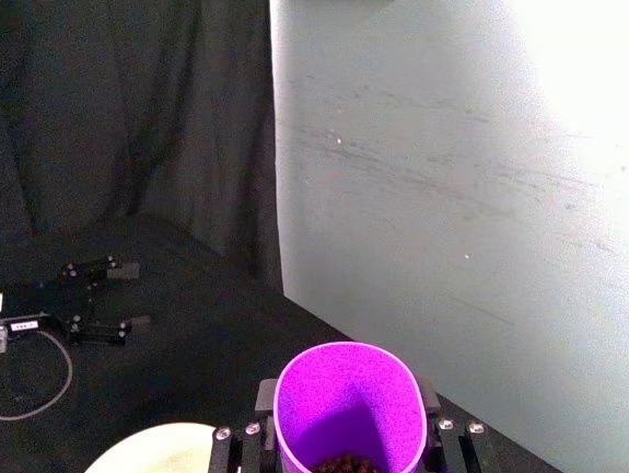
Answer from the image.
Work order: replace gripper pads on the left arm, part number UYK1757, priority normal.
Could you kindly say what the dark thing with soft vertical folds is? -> It is a black cloth curtain.
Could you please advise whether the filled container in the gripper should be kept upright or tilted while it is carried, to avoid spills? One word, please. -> Upright
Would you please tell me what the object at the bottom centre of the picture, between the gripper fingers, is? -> A purple cup
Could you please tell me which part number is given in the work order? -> UYK1757
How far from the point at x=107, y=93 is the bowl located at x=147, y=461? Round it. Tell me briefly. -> Straight line: 68 cm.
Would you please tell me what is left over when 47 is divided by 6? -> The remainder is 5, since 6 times 7 is 42.
